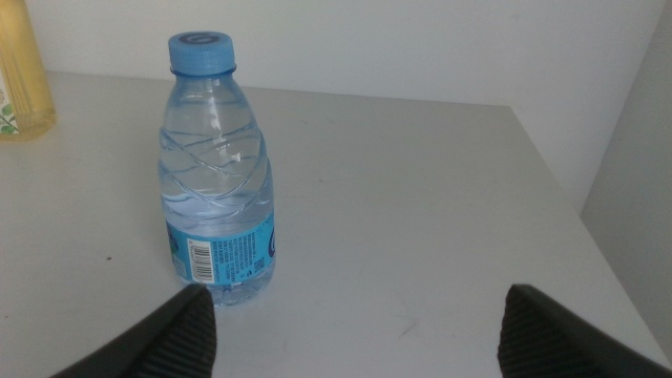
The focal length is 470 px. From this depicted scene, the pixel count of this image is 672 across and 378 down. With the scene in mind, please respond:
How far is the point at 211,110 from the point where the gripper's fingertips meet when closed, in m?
0.156

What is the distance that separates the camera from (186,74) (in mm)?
228

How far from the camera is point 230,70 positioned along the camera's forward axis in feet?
0.778

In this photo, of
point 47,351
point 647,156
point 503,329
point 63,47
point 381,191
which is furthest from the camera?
point 63,47

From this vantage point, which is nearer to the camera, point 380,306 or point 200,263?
point 200,263

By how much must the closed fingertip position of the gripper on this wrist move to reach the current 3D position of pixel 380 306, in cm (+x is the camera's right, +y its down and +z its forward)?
(2.6, 4.2, 18.8)

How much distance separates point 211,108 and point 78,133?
322 millimetres

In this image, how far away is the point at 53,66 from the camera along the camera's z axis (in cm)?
62.7

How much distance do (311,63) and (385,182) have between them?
0.234 meters

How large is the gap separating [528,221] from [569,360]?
1.096 feet

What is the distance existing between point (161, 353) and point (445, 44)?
0.558 metres

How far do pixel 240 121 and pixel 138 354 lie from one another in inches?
7.15

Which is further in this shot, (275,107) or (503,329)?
(275,107)

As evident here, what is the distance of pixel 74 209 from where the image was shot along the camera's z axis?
0.378 metres

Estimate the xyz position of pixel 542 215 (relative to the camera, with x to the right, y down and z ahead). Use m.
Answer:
(0.182, 0.021, 0.407)

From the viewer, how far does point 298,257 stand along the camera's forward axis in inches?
13.50

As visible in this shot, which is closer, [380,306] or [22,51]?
[380,306]

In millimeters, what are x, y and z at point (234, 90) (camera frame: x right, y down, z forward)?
(-49, -52, 246)

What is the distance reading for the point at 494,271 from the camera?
342mm

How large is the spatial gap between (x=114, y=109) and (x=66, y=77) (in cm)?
14.1

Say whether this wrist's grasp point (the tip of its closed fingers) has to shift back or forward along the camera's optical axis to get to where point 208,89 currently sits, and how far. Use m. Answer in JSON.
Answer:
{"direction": "forward", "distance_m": 0.115}

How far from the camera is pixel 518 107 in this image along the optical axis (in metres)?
0.617

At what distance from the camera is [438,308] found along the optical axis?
1.011 ft

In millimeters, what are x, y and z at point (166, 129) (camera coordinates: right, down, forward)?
(-85, -32, 250)

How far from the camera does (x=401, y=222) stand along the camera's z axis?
0.388 m

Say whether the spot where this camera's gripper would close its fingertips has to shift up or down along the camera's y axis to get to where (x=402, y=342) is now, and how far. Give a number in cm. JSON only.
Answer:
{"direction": "down", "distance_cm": 5.8}

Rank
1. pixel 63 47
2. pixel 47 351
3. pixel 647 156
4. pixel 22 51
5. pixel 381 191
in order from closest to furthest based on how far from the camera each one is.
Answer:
pixel 47 351
pixel 381 191
pixel 22 51
pixel 647 156
pixel 63 47
